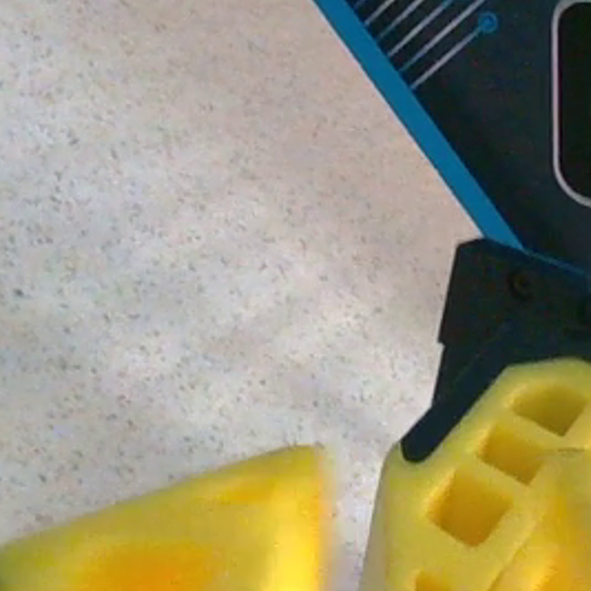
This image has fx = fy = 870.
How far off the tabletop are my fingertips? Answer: 0.271 m
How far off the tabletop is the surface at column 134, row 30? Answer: 0.000 m
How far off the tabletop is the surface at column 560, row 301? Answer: 0.258 m
